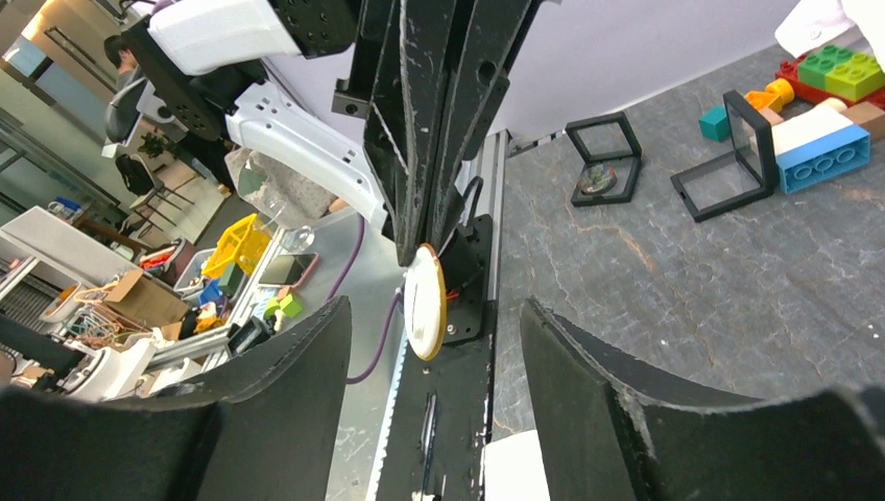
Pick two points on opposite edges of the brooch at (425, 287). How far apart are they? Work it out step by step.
True span: about 4.3 cm
Edges: (425, 243), (425, 360)
Span in pixels = 360 - 243 = 117 px
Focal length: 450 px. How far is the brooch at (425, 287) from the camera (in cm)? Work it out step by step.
Depth = focal length * true span / span in pixels = 450 * 4.3 / 117 = 16.5 cm
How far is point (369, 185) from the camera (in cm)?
46.3
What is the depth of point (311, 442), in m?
0.101
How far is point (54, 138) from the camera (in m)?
3.958
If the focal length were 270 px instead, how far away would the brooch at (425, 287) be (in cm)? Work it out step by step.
Depth = focal length * true span / span in pixels = 270 * 4.3 / 117 = 9.9 cm
